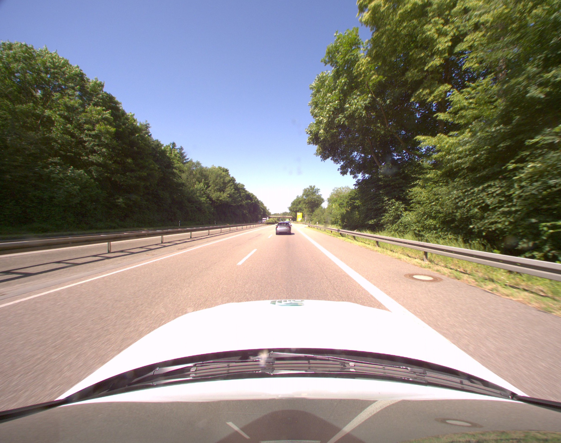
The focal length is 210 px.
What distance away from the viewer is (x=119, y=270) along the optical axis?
6735 mm

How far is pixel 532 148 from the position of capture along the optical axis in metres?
5.50

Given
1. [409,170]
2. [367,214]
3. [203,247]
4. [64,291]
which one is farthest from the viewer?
[367,214]

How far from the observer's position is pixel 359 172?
18.3m

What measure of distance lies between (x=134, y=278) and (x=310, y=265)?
207 inches

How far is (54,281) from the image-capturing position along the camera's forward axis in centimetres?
556

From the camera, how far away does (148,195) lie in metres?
36.6

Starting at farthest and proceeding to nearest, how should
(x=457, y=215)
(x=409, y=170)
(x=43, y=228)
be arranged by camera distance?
(x=43, y=228) > (x=409, y=170) > (x=457, y=215)

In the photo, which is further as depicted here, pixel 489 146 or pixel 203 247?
pixel 203 247

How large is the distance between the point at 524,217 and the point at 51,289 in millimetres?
11757

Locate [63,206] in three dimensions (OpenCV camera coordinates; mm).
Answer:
(-23166, -1413, 22015)

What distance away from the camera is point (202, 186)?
6643cm

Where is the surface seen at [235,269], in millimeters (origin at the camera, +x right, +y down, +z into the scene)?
(-1562, 1559, 6674)

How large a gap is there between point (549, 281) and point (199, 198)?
6022cm

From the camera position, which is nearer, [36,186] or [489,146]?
[489,146]

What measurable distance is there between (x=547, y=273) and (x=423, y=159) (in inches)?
266

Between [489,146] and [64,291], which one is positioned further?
[489,146]

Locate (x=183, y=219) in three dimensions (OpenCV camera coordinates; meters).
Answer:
(-23.01, -0.15, 47.90)

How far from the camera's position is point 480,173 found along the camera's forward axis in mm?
6263

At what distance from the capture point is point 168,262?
318 inches

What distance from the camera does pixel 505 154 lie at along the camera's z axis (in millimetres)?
6194

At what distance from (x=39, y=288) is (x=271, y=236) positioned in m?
17.1

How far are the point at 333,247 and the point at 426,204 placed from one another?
4.93 metres
